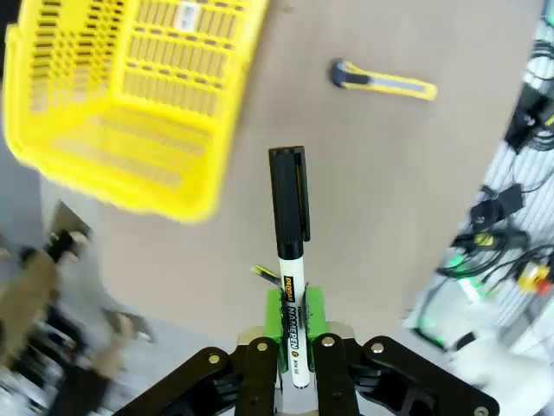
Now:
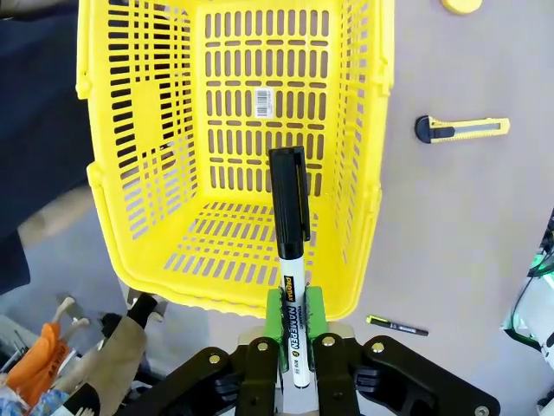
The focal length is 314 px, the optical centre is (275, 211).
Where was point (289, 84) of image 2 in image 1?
[215, 4]
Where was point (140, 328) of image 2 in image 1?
[52, 262]
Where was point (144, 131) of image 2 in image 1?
[69, 14]
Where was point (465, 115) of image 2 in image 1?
[387, 69]
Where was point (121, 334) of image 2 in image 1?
[33, 267]
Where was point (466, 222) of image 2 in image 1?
[371, 182]
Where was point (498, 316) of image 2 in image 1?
[398, 303]
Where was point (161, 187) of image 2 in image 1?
[70, 72]
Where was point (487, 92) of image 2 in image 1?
[418, 52]
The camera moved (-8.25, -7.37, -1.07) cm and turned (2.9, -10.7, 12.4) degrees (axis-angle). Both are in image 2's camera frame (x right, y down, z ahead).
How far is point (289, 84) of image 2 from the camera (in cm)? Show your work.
Same point in image 1: (215, 4)
Lens distortion: too large to triangulate
Estimated depth: about 37.7 cm
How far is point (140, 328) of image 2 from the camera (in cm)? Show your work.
Same point in image 1: (52, 262)
Lens distortion: too large to triangulate
Estimated depth: about 164.5 cm
